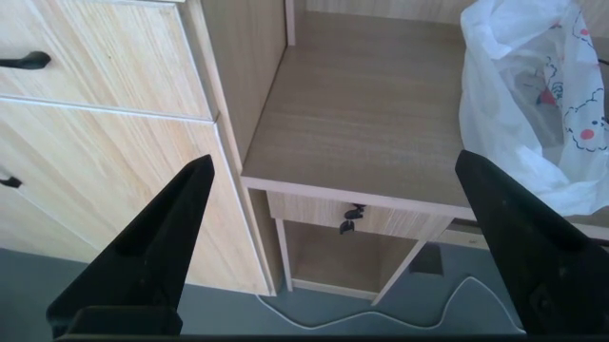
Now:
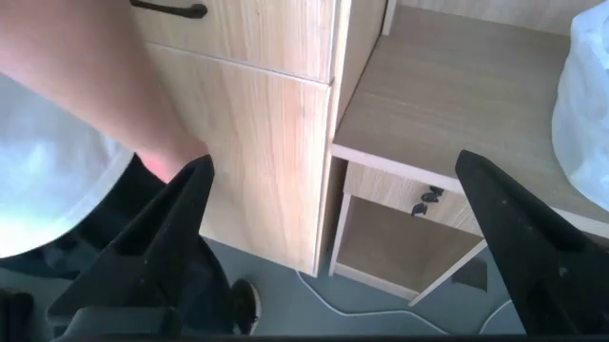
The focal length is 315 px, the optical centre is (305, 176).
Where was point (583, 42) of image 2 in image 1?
[473, 35]
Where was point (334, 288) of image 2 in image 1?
[296, 303]
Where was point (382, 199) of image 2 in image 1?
[312, 220]
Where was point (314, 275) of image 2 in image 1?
[272, 294]
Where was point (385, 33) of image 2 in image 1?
[292, 44]
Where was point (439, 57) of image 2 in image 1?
[348, 62]
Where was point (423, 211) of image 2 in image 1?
[351, 227]
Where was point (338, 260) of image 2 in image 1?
[293, 277]
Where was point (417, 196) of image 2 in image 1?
[342, 213]
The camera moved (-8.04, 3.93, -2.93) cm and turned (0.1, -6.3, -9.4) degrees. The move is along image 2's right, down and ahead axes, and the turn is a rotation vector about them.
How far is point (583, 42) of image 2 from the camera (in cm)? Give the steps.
In image 1: (473, 35)
Lens distortion: small
With the camera's turn undone = (473, 35) rotated by (-0.1, 6.3, 9.4) degrees = (543, 60)
Disparity in x = 543 - 583 = -40 px
Pixels from centre = 543 - 305 = 238 px
Depth = (focal length * move right - pixels from centre * move ahead) / disparity = (315 * (-8.04) - 238 * (-2.93)) / (-40) = (-2532.6 - (-697.34)) / (-40) = -1835.26 / (-40) = 45.9 cm
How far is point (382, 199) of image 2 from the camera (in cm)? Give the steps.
In image 1: (312, 220)
Lens distortion: small
With the camera's turn undone = (312, 220) rotated by (-0.1, 6.3, 9.4) degrees = (339, 224)
Disparity in x = 339 - 382 = -43 px
Pixels from centre = 339 - 305 = 34 px
Depth = (focal length * move right - pixels from centre * move ahead) / disparity = (315 * (-8.04) - 34 * (-2.93)) / (-43) = (-2532.6 - (-99.62)) / (-43) = -2432.98 / (-43) = 56.6 cm
